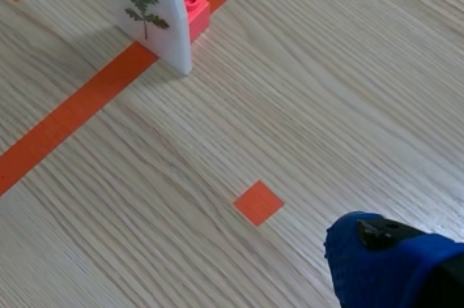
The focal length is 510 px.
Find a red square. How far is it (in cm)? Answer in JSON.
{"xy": [258, 202], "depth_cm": 27.5}
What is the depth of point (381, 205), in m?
0.27
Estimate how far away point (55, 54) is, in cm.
31.7
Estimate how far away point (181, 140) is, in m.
0.29
